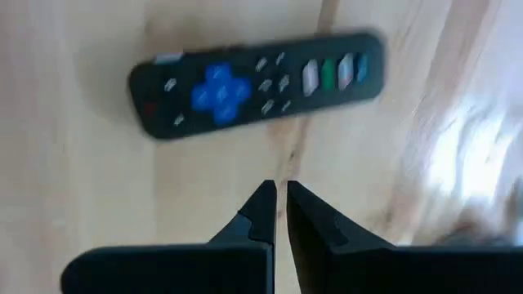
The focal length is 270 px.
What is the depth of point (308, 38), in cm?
14.9
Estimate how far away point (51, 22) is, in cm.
13.3
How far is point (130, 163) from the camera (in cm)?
16.6
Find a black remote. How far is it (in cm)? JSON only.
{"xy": [222, 88], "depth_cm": 14.3}
